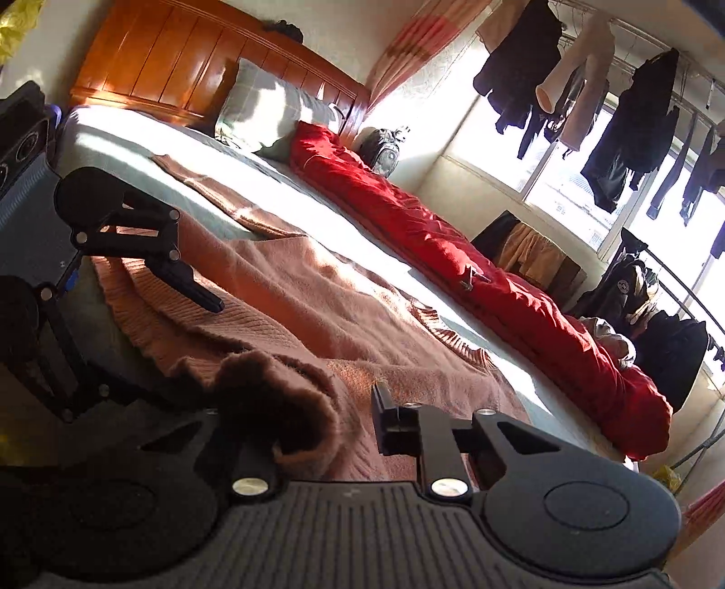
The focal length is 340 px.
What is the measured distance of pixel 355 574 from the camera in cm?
3.8

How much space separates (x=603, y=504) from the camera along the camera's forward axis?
0.043 m

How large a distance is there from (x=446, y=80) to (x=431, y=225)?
1.796 meters

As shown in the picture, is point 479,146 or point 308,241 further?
point 479,146

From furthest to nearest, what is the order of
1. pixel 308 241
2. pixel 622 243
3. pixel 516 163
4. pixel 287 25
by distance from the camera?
pixel 516 163
pixel 622 243
pixel 287 25
pixel 308 241

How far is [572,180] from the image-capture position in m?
2.061

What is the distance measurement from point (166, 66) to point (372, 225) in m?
1.032

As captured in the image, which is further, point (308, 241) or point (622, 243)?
point (622, 243)

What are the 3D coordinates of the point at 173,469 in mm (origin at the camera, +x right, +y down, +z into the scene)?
(-37, 32, 57)

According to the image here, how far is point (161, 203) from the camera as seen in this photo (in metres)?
0.190

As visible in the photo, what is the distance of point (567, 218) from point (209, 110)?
2475mm

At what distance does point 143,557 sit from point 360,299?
0.467 meters

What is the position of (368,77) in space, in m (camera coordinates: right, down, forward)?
(0.100, -1.378, 1.643)

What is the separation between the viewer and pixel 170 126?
0.949 metres

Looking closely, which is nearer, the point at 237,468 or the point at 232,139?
the point at 237,468

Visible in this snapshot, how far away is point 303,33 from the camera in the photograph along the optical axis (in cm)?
121.9

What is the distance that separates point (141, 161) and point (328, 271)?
45.3 centimetres

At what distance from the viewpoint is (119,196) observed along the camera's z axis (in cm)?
16.8

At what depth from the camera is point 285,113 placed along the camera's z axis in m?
1.267

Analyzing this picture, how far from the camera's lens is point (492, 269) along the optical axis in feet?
3.721

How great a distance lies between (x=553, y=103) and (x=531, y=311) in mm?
1267

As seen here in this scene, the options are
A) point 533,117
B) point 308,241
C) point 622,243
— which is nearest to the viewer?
point 308,241

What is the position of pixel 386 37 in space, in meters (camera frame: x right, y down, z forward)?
(0.206, -1.604, 1.489)
